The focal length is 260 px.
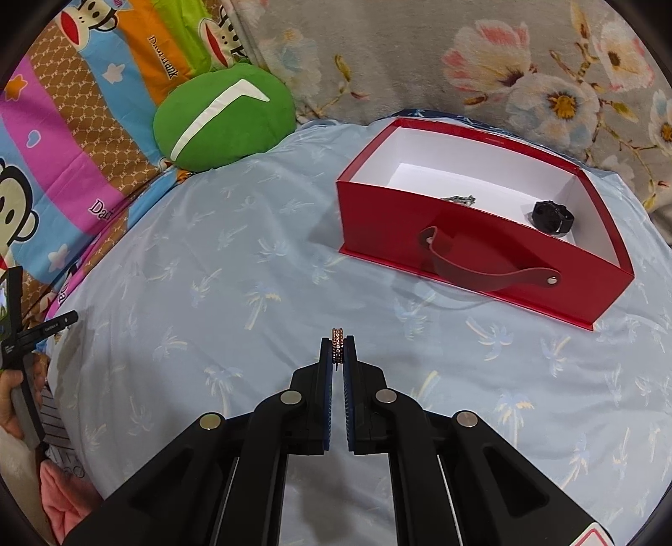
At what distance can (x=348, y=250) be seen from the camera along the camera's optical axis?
295 millimetres

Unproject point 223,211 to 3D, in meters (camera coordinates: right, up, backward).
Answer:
(-0.189, 0.118, -0.390)

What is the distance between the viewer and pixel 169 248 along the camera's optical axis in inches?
13.62

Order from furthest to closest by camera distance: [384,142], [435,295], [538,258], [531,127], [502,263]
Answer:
[531,127] > [384,142] > [435,295] > [502,263] > [538,258]

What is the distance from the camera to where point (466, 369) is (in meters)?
0.19

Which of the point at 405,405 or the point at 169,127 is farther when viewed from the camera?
the point at 169,127

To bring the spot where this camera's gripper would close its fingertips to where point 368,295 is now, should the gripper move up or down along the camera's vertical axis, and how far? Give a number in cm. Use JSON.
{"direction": "up", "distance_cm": 2.3}

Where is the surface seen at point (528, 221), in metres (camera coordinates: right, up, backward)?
(0.280, 0.089, -0.299)

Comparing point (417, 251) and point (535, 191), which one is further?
point (535, 191)

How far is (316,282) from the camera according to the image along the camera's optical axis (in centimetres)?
27.1

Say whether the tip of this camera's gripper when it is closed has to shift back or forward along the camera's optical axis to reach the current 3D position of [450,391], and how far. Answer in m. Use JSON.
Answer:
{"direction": "forward", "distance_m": 0.055}

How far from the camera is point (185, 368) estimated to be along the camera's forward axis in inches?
8.57

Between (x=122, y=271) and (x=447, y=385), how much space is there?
1.603 ft

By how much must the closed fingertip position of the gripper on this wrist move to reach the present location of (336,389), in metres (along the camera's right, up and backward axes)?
(-0.003, -0.050, -0.069)

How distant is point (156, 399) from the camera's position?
196 mm

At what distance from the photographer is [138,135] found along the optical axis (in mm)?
404

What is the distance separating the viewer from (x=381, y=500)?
0.14 meters

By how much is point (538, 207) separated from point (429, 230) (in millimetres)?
213

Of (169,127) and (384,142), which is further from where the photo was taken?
(169,127)

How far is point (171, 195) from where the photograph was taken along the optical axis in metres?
0.47

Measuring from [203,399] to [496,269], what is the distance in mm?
298

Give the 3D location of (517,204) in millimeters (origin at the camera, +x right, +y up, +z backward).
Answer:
(282, 123, -324)

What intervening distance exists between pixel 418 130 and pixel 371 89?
0.21 meters

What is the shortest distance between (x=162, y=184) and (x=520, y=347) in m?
0.71

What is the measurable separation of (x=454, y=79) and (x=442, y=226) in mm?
405

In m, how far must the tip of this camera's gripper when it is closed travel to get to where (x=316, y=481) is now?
0.11

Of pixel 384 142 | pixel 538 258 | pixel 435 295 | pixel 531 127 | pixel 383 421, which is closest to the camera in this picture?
pixel 383 421
